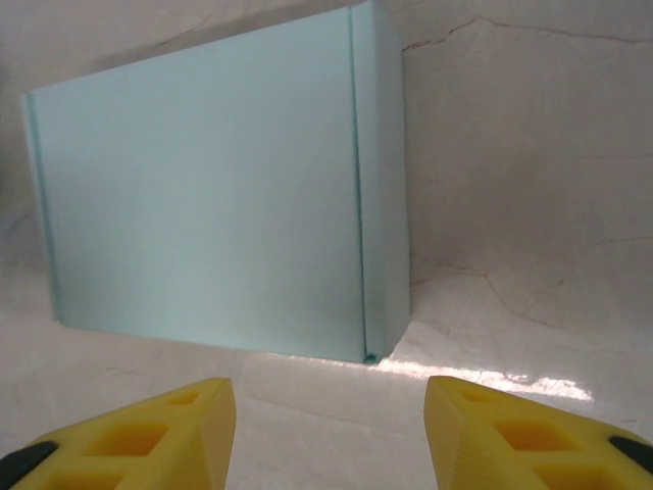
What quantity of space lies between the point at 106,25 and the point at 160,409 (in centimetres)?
20.1

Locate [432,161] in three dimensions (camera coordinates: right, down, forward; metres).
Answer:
(0.040, -0.030, 0.144)

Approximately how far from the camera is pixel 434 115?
0.141 metres

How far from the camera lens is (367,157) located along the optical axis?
111mm

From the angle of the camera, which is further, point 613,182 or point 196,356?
point 196,356

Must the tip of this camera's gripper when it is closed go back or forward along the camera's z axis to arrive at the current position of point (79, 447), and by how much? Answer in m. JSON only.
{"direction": "back", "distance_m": 0.031}

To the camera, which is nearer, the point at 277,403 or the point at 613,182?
the point at 613,182

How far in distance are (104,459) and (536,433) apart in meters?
0.071

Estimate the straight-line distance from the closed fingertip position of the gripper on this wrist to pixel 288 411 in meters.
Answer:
0.102

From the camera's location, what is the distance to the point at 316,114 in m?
0.115

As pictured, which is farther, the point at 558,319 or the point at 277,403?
the point at 277,403

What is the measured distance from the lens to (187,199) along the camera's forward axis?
0.138 m

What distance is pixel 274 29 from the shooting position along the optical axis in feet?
0.386

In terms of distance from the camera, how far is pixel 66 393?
252mm

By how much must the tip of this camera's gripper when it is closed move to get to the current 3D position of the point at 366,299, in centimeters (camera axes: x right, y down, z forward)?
(1.2, -2.0, 2.4)

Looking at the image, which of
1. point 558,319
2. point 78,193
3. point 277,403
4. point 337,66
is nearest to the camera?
point 337,66

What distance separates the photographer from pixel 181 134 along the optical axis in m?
0.135

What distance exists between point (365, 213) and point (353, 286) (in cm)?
2.1

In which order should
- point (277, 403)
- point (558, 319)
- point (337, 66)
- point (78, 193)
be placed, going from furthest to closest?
point (277, 403)
point (78, 193)
point (558, 319)
point (337, 66)

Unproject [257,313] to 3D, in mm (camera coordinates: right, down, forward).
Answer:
(-21, 22, 132)

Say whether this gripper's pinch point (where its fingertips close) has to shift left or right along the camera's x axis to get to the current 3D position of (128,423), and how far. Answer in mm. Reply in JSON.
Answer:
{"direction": "left", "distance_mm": 36}

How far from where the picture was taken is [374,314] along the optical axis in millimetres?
117

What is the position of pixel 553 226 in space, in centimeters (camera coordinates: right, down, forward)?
(7.6, -0.7, 13.1)

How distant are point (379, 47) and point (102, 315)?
14.5 cm

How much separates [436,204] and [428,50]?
0.176ft

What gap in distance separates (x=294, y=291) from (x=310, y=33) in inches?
2.98

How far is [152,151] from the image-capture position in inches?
5.57
